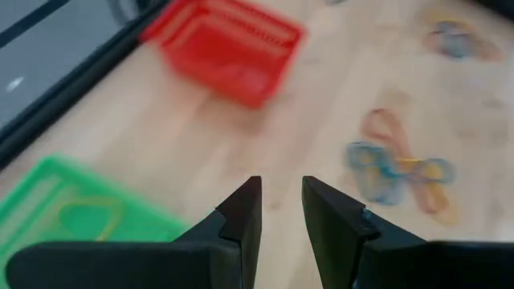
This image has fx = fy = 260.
1. How far to the side of the end effector does the green basket seen at (65, 205) lie?
Maybe 7.7 in to the left.
2. How far forward must the end effector still travel before its fingertips come level with the green basket seen at (65, 205)?
Around 4.5 in forward.
3. What is the two-direction offset between the gripper axis and the red basket seen at (227, 42)?
Adjust 2.1 in to the left and 2.7 in up.
4. gripper pushed 20 in where it points... still short of the red basket seen at (227, 42)? (Y/N)
N
5. In the image, to point at the green basket seen at (65, 205), up or down for the end effector?
Should be down.
